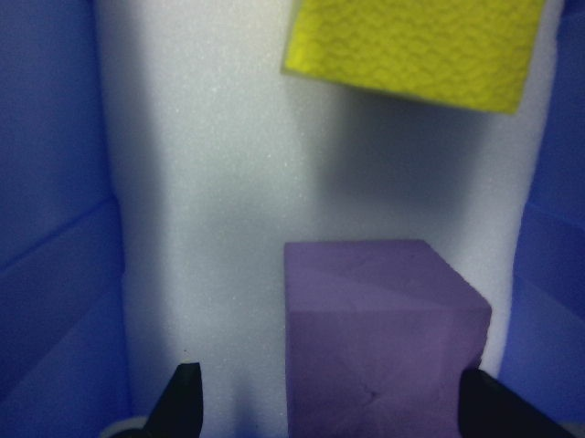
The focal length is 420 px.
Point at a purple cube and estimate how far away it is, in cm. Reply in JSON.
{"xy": [380, 338], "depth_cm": 12.3}
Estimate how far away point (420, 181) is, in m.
0.173
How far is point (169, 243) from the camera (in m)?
0.175
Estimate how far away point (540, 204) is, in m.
0.168
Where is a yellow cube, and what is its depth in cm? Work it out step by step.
Location: (411, 50)
Opposite edges: (290, 28), (531, 58)
Apparent span = sqrt((531 - 290)**2 + (58 - 28)**2) = 243 px
Actual span ~ 5.8 cm
Distance from the camera = focal length * actual span / apparent span = 420 * 5.8 / 243 = 10.0 cm
